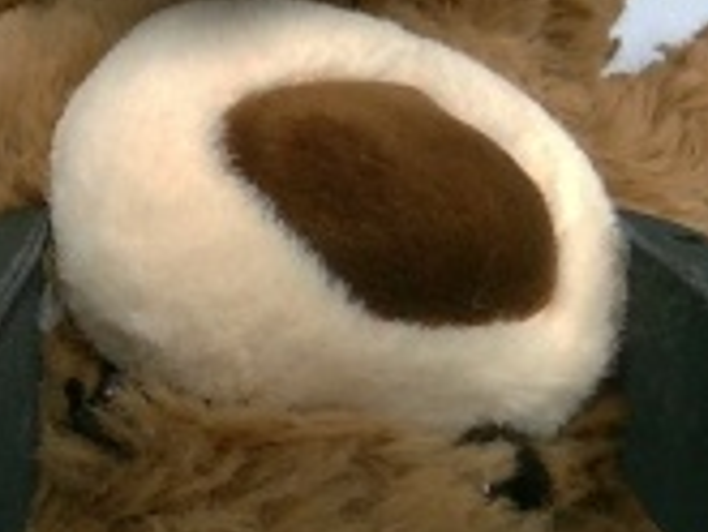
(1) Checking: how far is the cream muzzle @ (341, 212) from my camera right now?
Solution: approx. 89 mm
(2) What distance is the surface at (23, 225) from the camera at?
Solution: approx. 92 mm
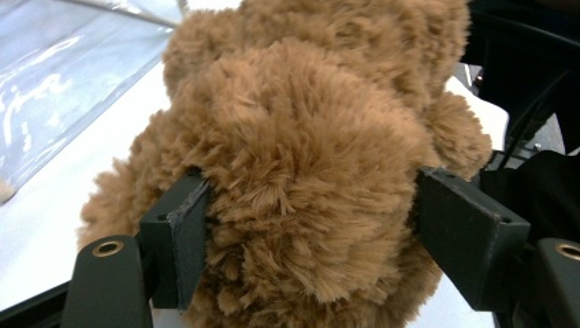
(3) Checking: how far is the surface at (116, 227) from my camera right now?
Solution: approx. 92 mm
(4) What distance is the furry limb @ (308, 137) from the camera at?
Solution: approx. 82 mm
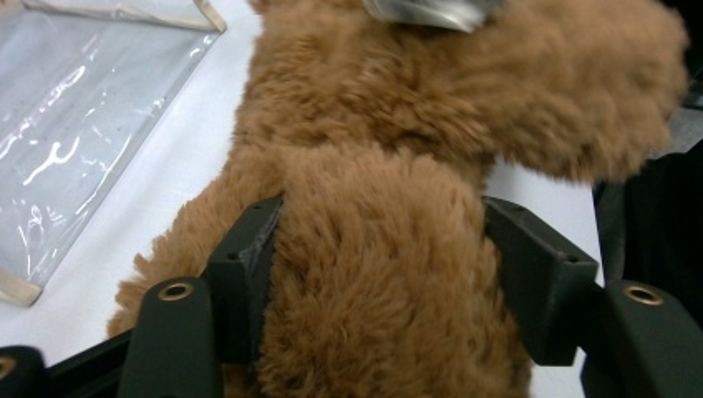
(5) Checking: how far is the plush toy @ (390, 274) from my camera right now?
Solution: approx. 84 mm
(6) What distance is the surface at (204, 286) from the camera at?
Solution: approx. 67 mm
